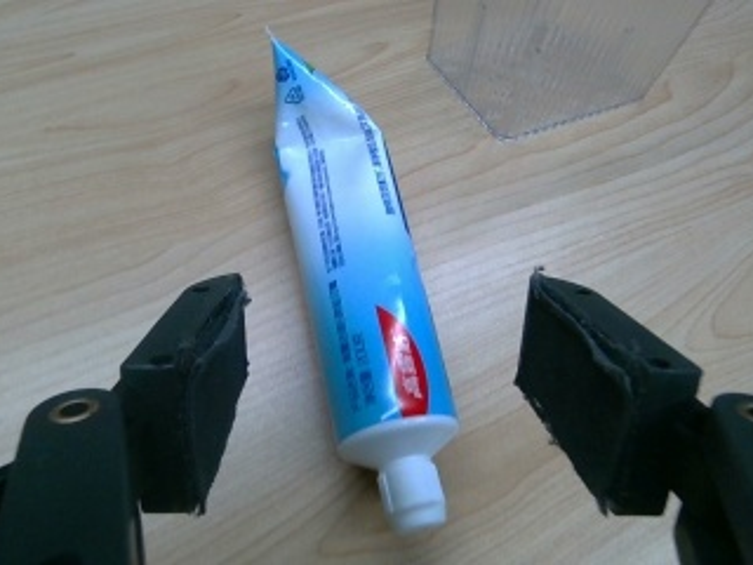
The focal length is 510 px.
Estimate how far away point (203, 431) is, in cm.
7.6
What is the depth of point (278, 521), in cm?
15.9
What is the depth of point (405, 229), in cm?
18.3
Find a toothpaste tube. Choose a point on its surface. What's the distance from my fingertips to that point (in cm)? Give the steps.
Where the fingertips would meet: at (380, 316), depth ≈ 11.4 cm
Toothpaste tube: at (356, 283), depth ≈ 16.8 cm
Ahead = object depth - fingertip depth = 16.8 - 11.4 = 5.4 cm
Right of the fingertips ≈ -0.3 cm
Down from the fingertips ≈ -0.7 cm
Total distance = √(ahead² + right² + down²) = √(5.4² + (-0.3)² + (-0.7)²) = 5.5 cm
